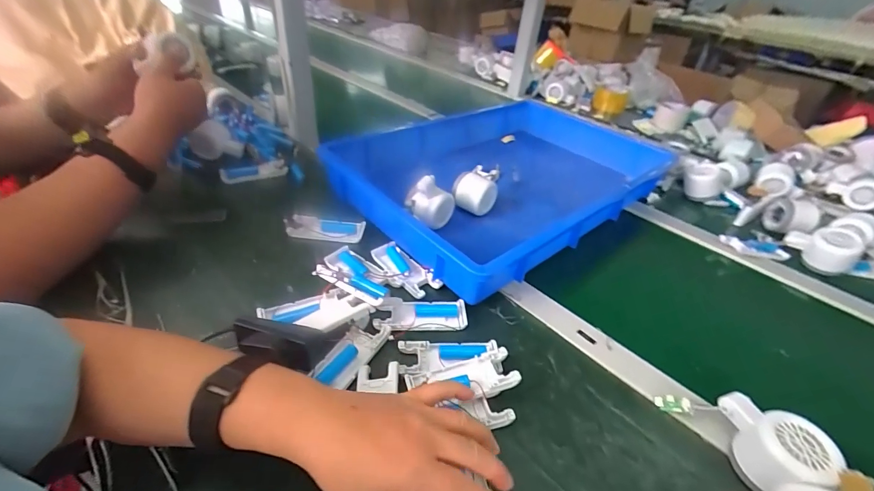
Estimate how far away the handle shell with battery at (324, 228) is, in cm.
54.9
